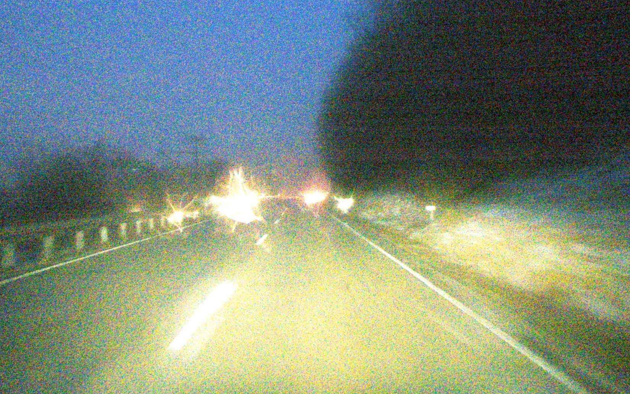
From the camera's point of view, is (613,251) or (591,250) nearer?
(613,251)

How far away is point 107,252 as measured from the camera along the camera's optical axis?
15.2 m

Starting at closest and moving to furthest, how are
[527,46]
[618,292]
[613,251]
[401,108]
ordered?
[618,292], [613,251], [527,46], [401,108]

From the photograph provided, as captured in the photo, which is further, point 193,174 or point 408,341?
point 193,174

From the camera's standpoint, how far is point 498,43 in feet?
62.2

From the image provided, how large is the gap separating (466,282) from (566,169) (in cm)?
596

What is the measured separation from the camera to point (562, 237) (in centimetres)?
1047

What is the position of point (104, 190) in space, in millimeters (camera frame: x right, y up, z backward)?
(-18553, 542, -54211)

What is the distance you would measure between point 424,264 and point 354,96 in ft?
112

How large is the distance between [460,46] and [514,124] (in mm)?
5043

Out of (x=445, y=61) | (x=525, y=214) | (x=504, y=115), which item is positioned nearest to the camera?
(x=525, y=214)

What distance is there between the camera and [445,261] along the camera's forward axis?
13.1 meters

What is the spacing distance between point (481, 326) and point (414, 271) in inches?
190

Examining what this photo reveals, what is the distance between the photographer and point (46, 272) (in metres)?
11.4

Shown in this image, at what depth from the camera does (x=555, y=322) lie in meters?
6.86

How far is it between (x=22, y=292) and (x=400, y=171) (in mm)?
31499

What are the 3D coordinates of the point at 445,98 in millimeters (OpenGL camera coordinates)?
(5645, 4070, -26792)

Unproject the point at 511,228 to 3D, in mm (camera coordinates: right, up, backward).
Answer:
(4071, -623, -12812)

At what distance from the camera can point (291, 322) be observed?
731cm

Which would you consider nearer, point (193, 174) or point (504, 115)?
point (504, 115)

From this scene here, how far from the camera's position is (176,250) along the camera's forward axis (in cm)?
1653

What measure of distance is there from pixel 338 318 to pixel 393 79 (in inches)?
980

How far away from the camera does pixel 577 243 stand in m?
9.89
